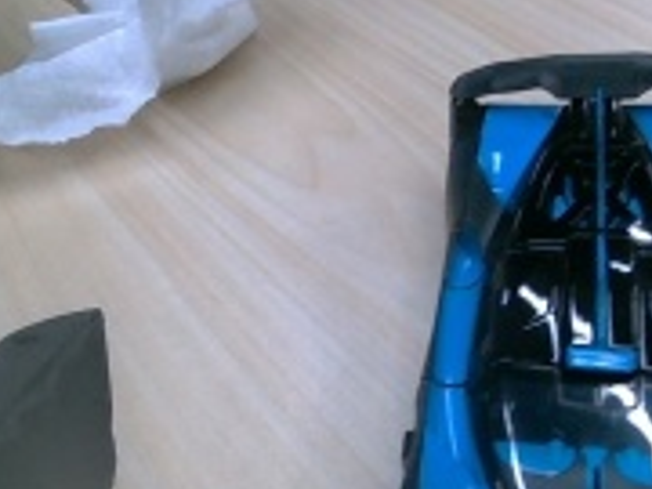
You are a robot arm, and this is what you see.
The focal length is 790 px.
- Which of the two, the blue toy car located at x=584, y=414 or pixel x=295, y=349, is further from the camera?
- pixel x=295, y=349
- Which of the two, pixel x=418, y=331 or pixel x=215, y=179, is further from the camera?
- pixel x=215, y=179
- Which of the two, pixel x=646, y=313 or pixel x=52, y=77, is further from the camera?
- pixel x=52, y=77
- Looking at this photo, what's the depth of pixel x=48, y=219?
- 0.234 metres
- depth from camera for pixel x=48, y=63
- 0.250 metres
